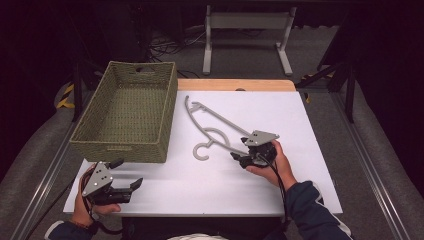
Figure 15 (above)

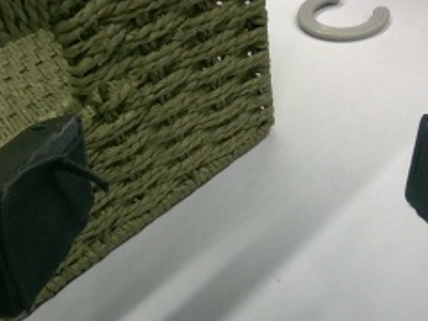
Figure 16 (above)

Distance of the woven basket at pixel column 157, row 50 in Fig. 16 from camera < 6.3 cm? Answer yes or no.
No
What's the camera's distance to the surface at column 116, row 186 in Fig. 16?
The camera is 16 cm from the surface at column 116, row 186 in Fig. 16.
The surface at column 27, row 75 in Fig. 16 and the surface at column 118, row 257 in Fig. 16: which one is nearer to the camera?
The surface at column 118, row 257 in Fig. 16 sits closer.
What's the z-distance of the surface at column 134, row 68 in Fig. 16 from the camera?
Close to 14 cm.
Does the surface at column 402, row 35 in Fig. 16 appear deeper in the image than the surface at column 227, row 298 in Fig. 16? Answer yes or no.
Yes
